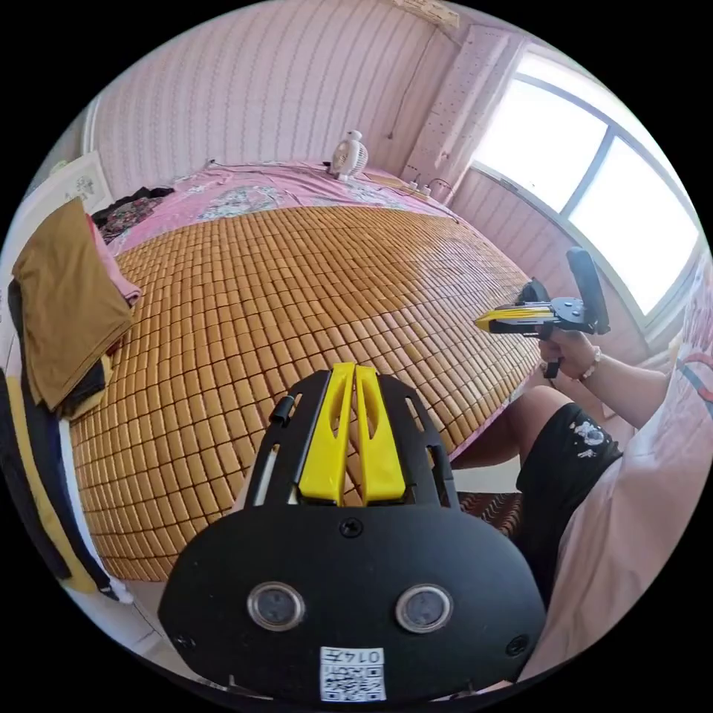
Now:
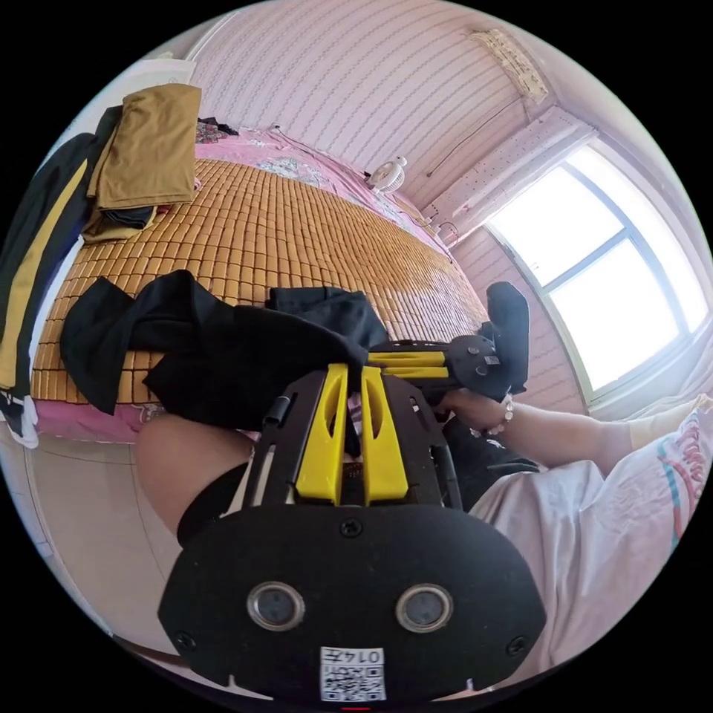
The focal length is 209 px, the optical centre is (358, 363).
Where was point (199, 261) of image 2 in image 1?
[172, 406]
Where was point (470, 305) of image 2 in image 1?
[498, 267]
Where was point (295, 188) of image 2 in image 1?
[250, 224]
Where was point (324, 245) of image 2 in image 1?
[307, 289]
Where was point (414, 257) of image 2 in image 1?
[418, 239]
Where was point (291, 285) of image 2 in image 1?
[285, 382]
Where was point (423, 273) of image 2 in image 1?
[436, 256]
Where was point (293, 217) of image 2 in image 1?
[257, 268]
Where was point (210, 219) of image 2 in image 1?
[164, 331]
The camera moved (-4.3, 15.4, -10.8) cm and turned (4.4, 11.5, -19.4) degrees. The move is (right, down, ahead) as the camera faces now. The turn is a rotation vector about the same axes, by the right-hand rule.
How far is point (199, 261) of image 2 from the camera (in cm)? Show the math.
In image 1: (172, 406)
Lens distortion: too large to triangulate
Depth ≈ 27.8 cm
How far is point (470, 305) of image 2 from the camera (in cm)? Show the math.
In image 1: (498, 267)
Lens distortion: too large to triangulate
Depth ≈ 106.7 cm
